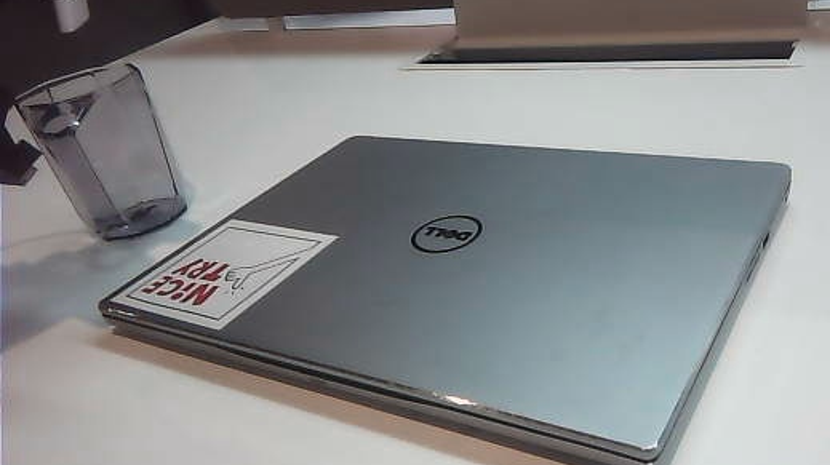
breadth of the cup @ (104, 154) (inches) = 3.0
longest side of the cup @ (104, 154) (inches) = 4.5
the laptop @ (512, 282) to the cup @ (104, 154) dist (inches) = 12.6
